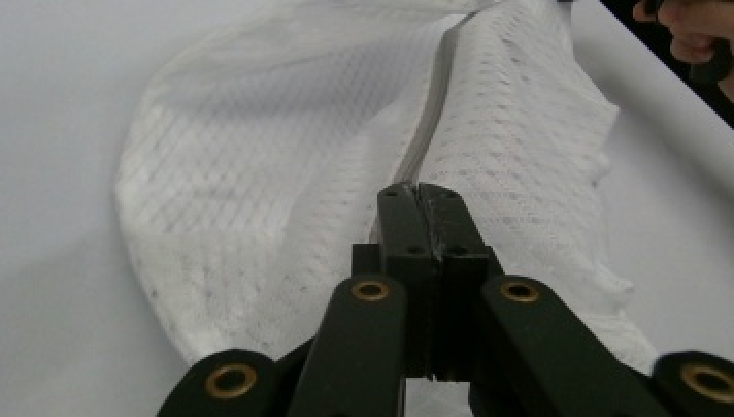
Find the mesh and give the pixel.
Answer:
[275,174]

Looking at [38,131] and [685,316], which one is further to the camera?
[685,316]

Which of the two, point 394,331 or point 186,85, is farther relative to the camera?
point 186,85

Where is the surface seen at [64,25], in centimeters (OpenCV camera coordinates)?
(-12.4, -7.5, 18.4)

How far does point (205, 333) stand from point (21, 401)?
50 millimetres

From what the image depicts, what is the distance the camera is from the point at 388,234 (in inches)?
3.47

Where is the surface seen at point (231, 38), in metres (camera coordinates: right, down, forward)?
(-0.059, -0.075, 0.197)

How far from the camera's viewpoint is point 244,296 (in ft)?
0.48

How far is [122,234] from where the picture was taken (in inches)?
5.95

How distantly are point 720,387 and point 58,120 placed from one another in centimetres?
19.9

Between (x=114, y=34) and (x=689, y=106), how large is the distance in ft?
1.64

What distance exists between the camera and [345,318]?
0.07 meters

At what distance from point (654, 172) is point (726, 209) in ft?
0.28

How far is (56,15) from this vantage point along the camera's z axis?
0.18 metres

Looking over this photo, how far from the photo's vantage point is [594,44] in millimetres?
416

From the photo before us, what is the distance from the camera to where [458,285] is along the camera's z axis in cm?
8.1

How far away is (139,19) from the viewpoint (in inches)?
7.97

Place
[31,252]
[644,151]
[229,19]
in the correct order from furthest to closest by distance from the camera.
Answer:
1. [644,151]
2. [229,19]
3. [31,252]
